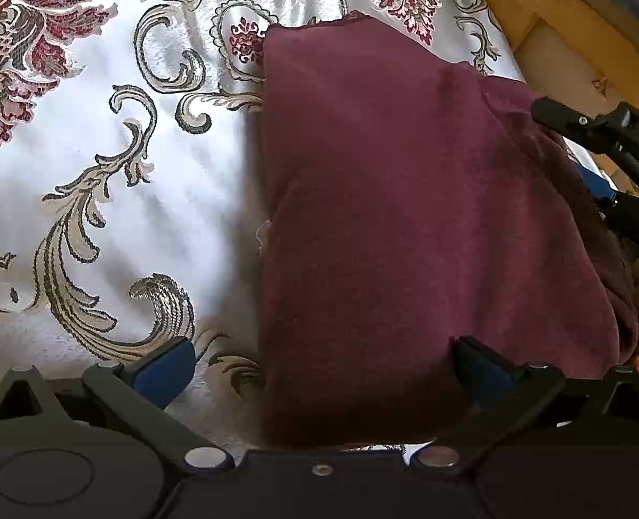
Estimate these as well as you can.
Question: Okay, how far behind the point at [350, 310] does the point at [507, 249] sit? Measure in inches.
Answer: 1.3

Question: Which is farther from the spot the photo was taken from, the point at [360, 43] or the point at [397, 312]?
Answer: point at [360, 43]

Question: ok so the point at [429, 1] and the point at [188, 317], which one is further away from the camera in this shot
Answer: point at [429, 1]

Question: How far is the point at [134, 348] from me, looking through this camera? Measure in inches.
Answer: 5.9

Question: How far is the point at [350, 310] located from the point at [360, 43]? Measure in inches.
Answer: 8.0

Question: What distance separates the point at [134, 348] from the point at [507, 249]? Measure in inches.
Answer: 7.0

